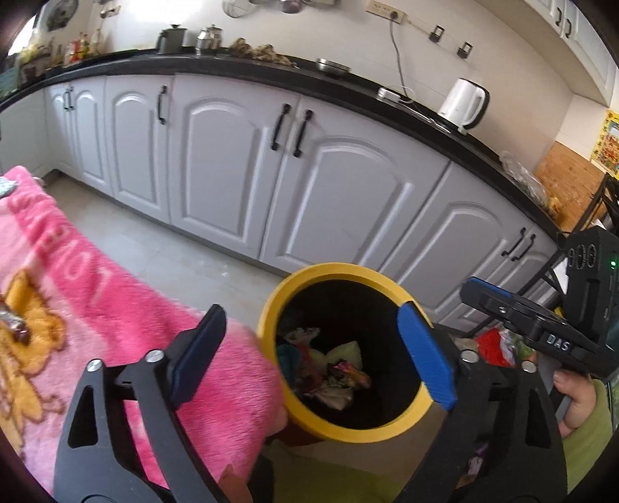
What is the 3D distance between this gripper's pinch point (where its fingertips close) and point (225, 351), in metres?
0.110

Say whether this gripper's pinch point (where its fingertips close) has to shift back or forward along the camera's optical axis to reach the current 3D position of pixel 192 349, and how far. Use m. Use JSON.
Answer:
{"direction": "back", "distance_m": 0.055}

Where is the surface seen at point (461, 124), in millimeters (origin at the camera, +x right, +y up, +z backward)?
(582, 468, -687)

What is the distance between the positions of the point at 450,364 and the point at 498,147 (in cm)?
129.1

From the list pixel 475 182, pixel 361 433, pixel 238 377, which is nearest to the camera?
pixel 238 377

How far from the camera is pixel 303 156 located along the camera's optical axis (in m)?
0.582

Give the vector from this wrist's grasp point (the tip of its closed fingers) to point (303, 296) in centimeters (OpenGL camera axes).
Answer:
(-0.9, -4.2, -23.3)

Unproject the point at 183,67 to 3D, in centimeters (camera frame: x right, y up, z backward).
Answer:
(-34.4, 48.9, -44.5)

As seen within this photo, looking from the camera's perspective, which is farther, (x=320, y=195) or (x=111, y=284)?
(x=320, y=195)

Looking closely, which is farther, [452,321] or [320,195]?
[452,321]

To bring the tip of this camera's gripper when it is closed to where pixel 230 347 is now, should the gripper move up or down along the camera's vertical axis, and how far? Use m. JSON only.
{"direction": "down", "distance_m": 0.056}

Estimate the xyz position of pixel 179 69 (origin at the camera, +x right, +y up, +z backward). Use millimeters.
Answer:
(-362, 492, -450)

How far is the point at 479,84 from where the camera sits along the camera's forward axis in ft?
2.250

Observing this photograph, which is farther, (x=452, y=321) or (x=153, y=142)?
(x=452, y=321)

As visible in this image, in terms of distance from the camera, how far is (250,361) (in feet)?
0.622

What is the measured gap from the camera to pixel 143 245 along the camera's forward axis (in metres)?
0.858

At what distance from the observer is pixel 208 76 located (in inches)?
18.52

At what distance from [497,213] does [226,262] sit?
99.6cm

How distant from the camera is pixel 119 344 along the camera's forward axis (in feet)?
0.495

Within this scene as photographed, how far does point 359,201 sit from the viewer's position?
0.630 metres

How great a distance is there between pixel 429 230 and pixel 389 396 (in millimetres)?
478

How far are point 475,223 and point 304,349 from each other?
1.912ft

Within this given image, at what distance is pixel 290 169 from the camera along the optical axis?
0.615m

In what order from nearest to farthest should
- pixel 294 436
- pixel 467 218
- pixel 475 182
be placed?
pixel 294 436
pixel 475 182
pixel 467 218

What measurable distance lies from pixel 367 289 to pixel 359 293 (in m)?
0.016

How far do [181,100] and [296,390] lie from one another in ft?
2.576

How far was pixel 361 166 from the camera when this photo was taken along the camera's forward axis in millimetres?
567
